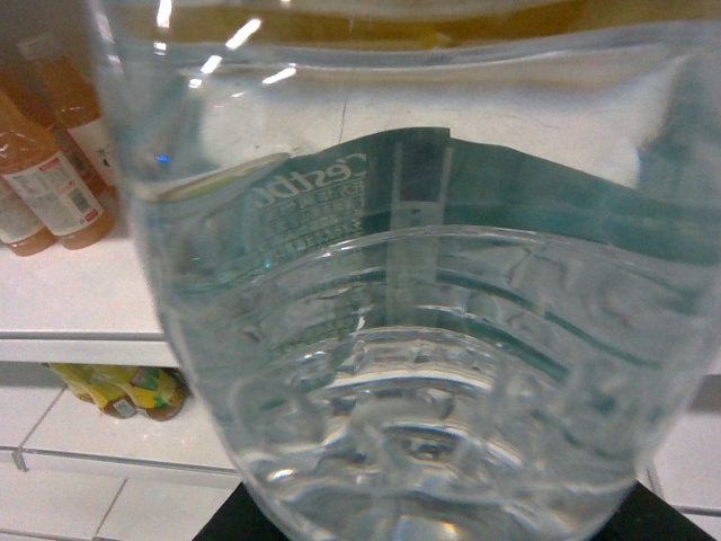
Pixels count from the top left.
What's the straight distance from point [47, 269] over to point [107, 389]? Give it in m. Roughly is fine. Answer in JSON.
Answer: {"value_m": 0.21}
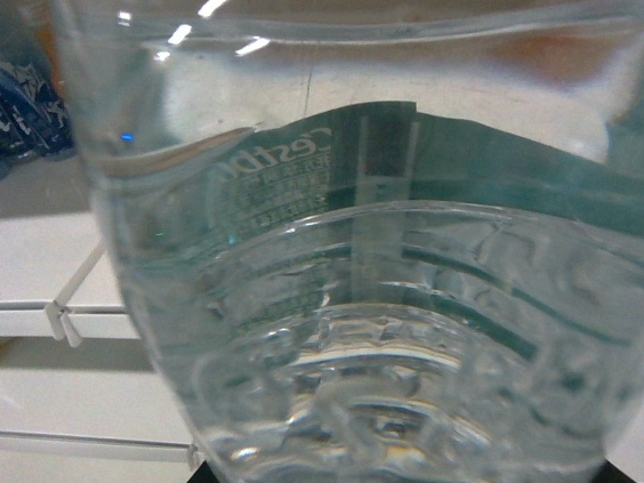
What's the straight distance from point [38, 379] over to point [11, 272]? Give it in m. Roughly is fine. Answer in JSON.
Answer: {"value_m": 0.38}
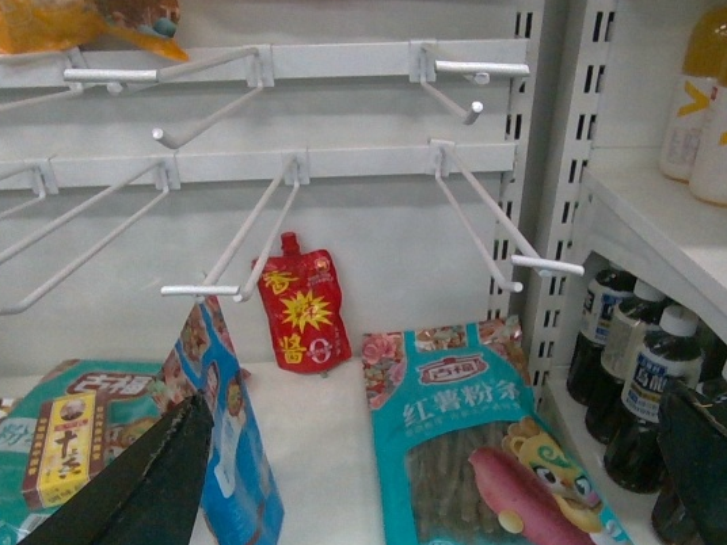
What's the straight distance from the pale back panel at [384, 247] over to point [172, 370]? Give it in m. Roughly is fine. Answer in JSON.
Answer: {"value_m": 0.34}
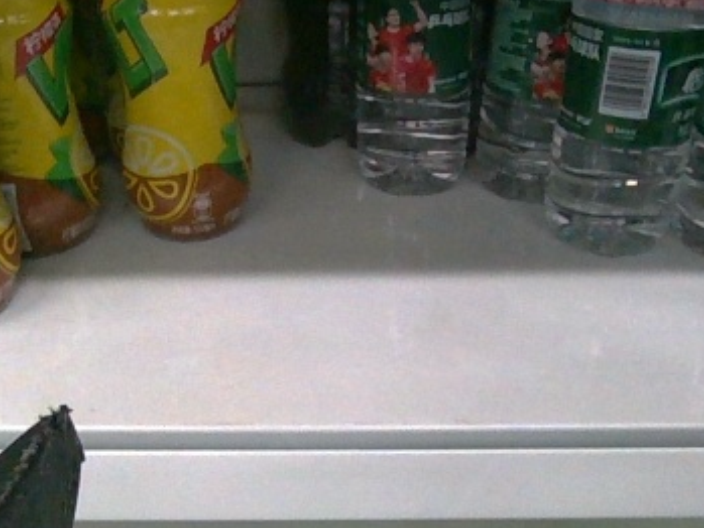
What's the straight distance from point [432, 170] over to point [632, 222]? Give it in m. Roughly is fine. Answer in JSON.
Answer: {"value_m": 0.11}
